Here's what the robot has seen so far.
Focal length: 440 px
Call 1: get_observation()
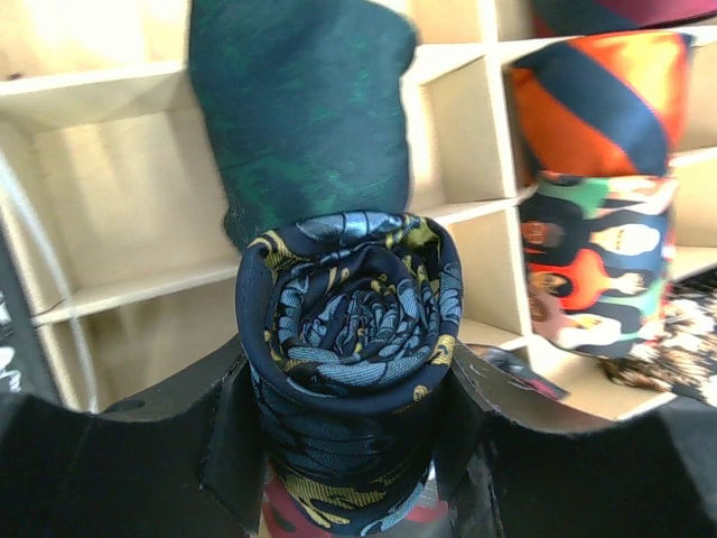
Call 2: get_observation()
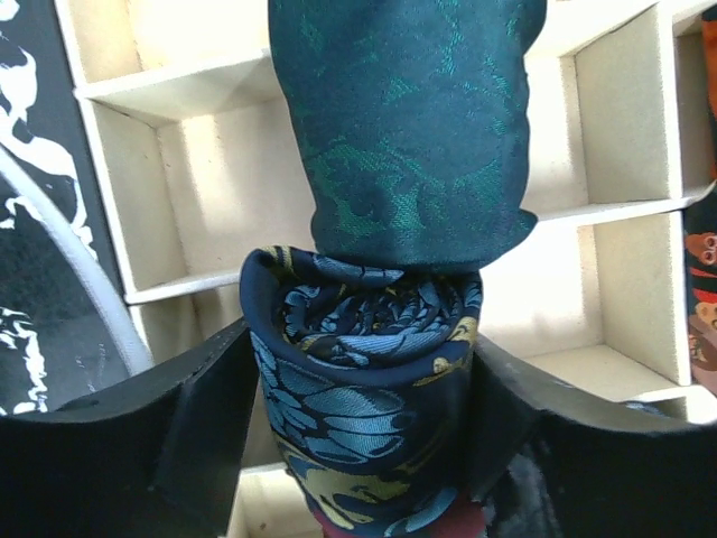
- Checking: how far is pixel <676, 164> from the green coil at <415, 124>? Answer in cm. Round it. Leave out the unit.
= 9
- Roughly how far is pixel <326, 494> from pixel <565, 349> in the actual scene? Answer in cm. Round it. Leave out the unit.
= 12
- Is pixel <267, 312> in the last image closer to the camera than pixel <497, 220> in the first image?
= Yes.
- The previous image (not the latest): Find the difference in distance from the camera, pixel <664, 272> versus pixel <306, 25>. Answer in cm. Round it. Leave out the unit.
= 5
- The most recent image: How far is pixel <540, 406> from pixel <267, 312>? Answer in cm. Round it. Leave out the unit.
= 6
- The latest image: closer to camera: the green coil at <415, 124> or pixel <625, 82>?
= green coil at <415, 124>
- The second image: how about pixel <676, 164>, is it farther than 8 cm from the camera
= Yes.
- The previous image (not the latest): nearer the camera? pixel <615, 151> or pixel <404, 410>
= pixel <404, 410>
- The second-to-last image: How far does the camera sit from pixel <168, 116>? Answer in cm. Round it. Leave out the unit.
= 16
